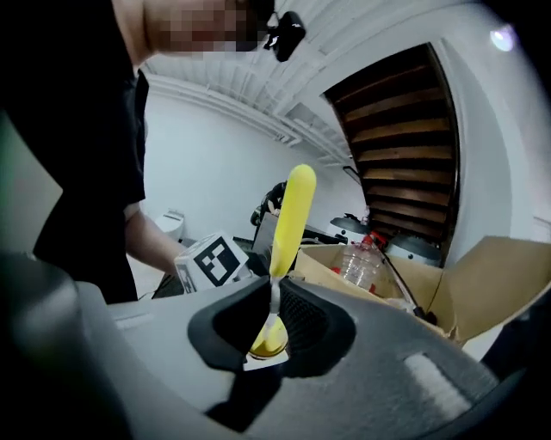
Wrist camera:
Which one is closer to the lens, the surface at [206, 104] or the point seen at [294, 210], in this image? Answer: the point seen at [294, 210]
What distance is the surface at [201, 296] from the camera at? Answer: 6.4 cm
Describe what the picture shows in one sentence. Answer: A wide-angle view shows a yellow-handled tool at a dark gripper, with a person in dark clothing on the left, a cube with a black-and-white marker, and an open cardboard box holding a clear plastic container on the right.
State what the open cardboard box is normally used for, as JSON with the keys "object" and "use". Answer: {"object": "cardboard box", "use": "storing or carrying items"}
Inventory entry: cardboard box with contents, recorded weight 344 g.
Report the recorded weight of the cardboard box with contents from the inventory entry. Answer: The recorded weight is 344 g.
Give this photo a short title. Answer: Gripper with yellow-handled tool
